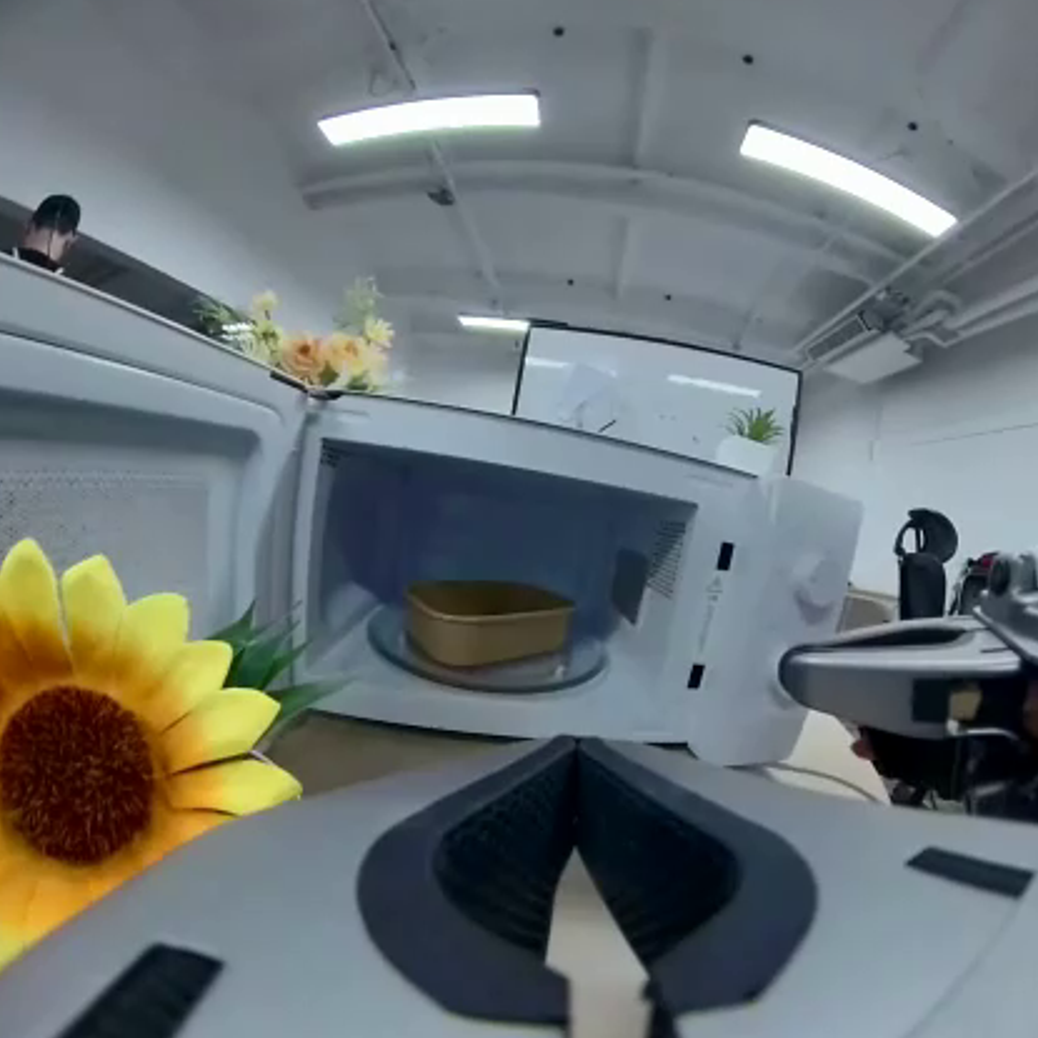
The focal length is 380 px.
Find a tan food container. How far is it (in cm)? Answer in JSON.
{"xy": [488, 624], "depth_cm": 31.9}
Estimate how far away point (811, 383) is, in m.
4.178
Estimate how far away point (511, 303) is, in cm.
392.9
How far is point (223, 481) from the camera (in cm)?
15.8
